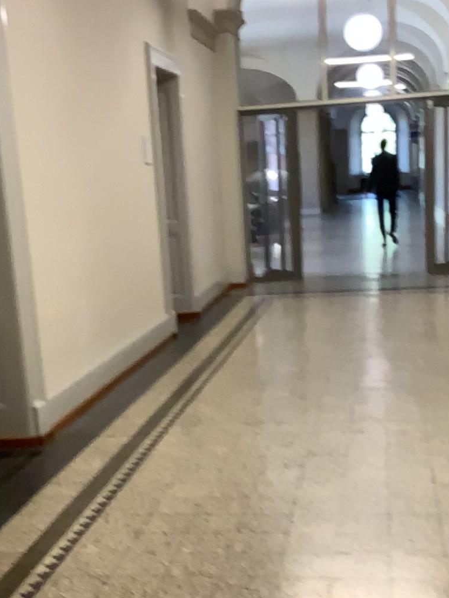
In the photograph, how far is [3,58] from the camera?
4.90 meters

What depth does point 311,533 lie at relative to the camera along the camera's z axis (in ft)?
11.8

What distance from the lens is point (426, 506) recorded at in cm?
380

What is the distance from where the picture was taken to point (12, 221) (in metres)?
4.99

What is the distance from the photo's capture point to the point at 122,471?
4526mm

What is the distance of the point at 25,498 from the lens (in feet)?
13.9
